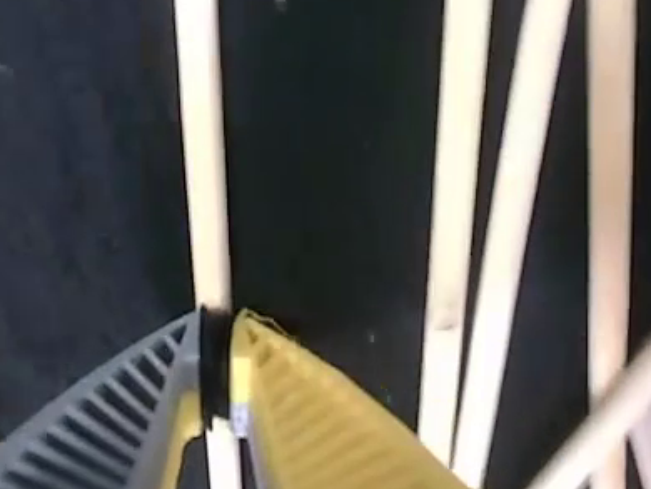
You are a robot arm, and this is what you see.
distance from the single wooden chopstick at column 192, row 77 to the point at column 317, row 69?

2.0 centimeters

Which one is more distant from the lens: the point at column 456, row 17 or the point at column 621, row 281?

The point at column 621, row 281

I want to know how far the point at column 317, row 69 is from the camera.

11.8 centimeters

Find the depth of the single wooden chopstick at column 192, row 77.

11.7 centimeters

